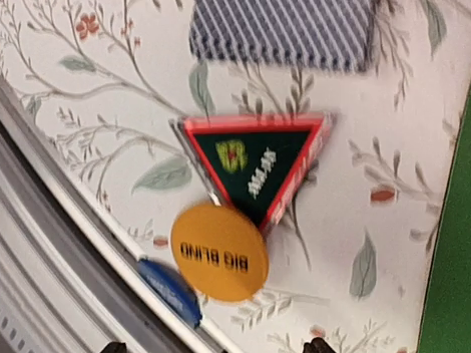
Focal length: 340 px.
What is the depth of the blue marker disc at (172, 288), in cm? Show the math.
True size ≈ 4.1 cm
Edge pixels: (143, 259), (201, 317)
Apparent size = sqrt((201 - 143)^2 + (317 - 259)^2) = 82 px
Depth = focal length * true size / apparent size = 340 * 4.1 / 82 = 17.0 cm
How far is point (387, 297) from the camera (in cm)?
13.0
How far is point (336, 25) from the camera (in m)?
0.103
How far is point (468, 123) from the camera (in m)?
0.108
